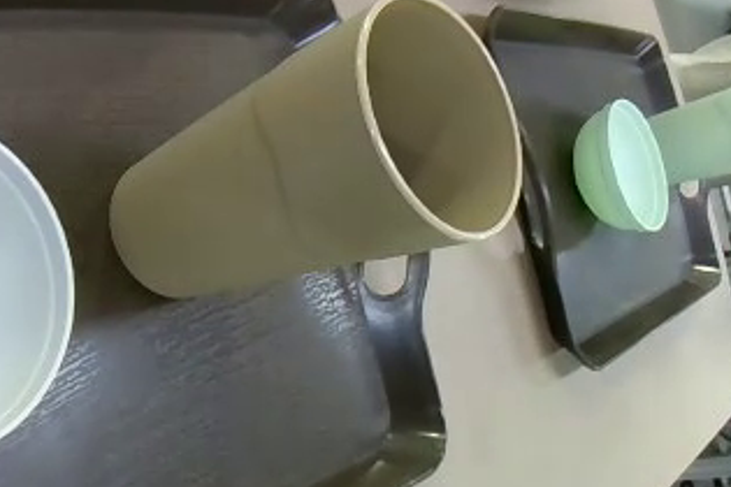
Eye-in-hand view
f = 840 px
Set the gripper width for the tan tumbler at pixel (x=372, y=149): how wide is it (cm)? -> 7.9 centimeters or so.
